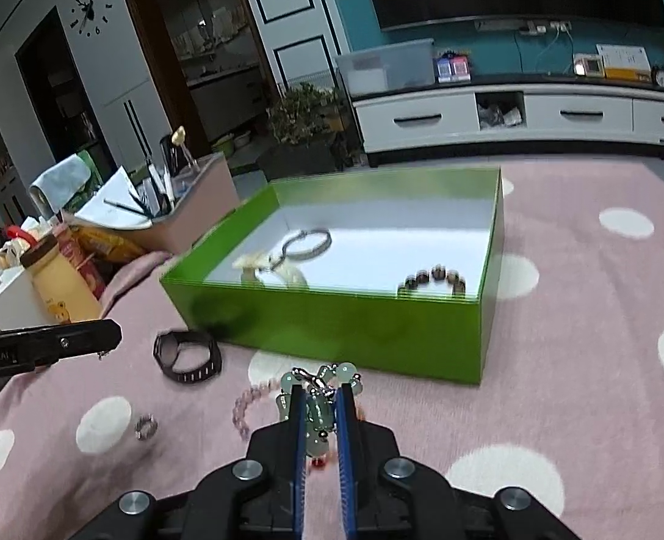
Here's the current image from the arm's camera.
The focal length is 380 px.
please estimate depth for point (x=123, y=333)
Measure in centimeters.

~40.3 cm

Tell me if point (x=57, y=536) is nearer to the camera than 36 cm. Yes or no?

Yes

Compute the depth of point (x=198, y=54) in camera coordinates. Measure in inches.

~138.8 in

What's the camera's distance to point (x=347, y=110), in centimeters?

~192.6 cm

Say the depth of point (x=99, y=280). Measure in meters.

~0.522 m

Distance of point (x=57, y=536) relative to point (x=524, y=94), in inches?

~78.5 in

